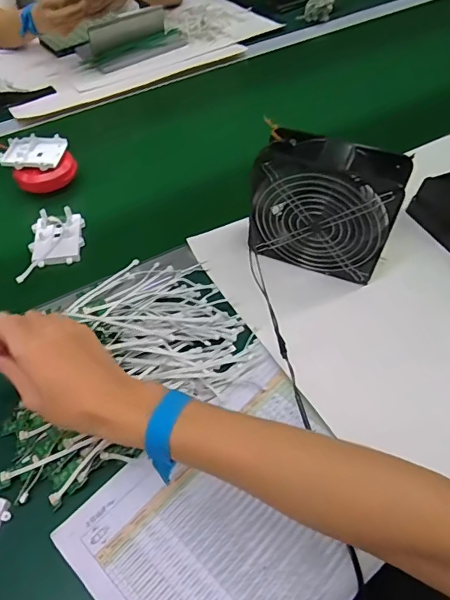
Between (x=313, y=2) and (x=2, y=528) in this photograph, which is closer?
(x=2, y=528)

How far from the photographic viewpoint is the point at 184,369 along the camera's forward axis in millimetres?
461

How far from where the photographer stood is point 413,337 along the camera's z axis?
0.588 meters

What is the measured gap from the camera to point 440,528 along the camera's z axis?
11.41 inches

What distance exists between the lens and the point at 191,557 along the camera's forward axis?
0.384 meters

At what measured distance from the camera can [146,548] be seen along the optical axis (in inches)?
15.33

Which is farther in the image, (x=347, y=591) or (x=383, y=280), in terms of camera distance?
(x=383, y=280)

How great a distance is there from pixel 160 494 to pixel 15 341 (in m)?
0.188

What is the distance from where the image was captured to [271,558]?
382 mm

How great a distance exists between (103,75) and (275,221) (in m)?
0.558

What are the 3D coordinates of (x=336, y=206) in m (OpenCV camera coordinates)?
(0.113, -0.097, 0.495)

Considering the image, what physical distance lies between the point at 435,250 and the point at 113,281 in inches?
15.79

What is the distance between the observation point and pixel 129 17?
911mm

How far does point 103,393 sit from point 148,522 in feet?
0.432

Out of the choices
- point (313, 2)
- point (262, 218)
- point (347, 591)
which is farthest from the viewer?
point (313, 2)

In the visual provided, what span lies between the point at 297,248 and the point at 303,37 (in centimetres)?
63.1

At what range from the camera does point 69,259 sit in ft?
1.905

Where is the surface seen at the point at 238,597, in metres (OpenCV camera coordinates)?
(0.009, 0.229, 0.365)

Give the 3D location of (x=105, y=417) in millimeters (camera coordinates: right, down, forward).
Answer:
(-92, 90, 352)

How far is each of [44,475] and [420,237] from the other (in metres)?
0.523

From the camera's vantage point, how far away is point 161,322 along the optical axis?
0.506 m

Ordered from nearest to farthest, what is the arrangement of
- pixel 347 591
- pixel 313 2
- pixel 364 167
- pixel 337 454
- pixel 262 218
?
pixel 337 454
pixel 347 591
pixel 364 167
pixel 262 218
pixel 313 2
